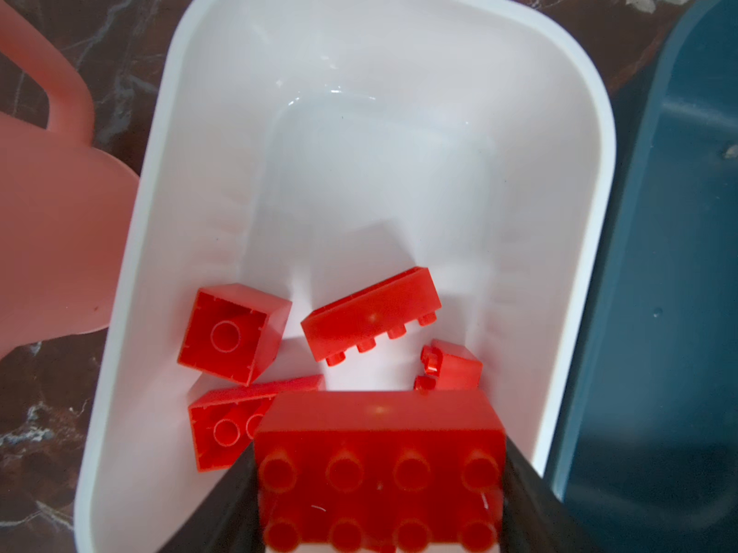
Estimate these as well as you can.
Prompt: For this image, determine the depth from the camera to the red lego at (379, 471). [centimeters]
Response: 7.5cm

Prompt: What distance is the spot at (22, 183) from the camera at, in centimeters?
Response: 11.1cm

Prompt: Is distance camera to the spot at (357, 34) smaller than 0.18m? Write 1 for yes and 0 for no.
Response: 1

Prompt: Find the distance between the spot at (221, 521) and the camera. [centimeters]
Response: 6.5cm

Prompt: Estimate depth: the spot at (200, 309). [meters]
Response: 0.135m

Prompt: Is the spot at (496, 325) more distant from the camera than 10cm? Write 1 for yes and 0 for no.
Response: 1

